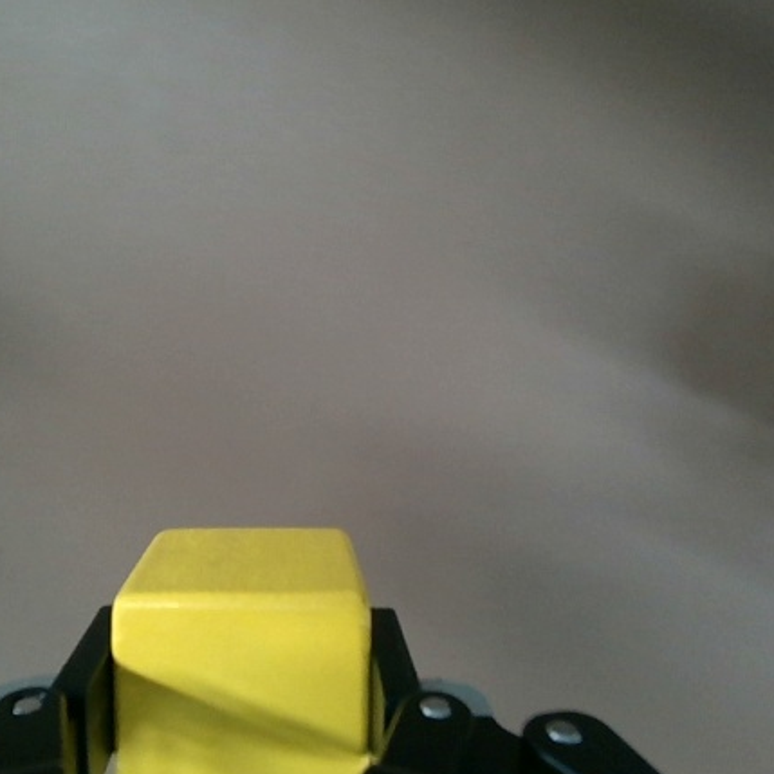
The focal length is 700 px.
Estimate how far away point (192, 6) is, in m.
0.450
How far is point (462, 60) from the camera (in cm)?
44.6
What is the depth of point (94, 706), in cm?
13.2
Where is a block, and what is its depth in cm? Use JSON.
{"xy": [240, 623], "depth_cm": 13.0}
